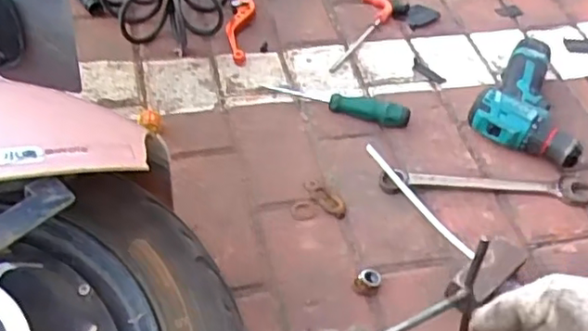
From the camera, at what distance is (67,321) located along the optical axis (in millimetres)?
410

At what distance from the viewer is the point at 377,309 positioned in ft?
2.175

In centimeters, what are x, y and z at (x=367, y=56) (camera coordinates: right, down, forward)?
(10.7, -15.9, 93.8)

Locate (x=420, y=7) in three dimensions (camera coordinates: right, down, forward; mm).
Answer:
(201, -251, 1026)

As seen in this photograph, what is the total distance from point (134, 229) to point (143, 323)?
0.067m

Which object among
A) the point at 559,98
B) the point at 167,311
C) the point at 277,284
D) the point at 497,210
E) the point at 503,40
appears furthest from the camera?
the point at 503,40

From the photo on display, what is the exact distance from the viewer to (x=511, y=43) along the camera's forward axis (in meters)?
0.972

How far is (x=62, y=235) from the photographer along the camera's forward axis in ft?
1.505

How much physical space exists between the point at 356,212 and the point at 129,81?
1.205 feet

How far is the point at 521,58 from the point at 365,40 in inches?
8.90

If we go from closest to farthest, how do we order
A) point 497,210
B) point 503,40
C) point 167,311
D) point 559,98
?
point 167,311, point 497,210, point 559,98, point 503,40

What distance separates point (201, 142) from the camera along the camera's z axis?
804 millimetres

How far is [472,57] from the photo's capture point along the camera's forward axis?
3.117ft

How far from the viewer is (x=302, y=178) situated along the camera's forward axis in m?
0.766

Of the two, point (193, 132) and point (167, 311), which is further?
point (193, 132)

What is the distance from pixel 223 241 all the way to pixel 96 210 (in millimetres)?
245

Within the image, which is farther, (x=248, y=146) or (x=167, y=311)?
(x=248, y=146)

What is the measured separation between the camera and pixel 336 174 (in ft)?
2.528

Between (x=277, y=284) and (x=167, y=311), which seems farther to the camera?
(x=277, y=284)

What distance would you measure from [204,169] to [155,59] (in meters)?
0.227

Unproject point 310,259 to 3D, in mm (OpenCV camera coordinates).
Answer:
(17, 100, 688)

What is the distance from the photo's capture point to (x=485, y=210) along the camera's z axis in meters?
0.748

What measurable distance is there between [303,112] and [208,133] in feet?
0.426
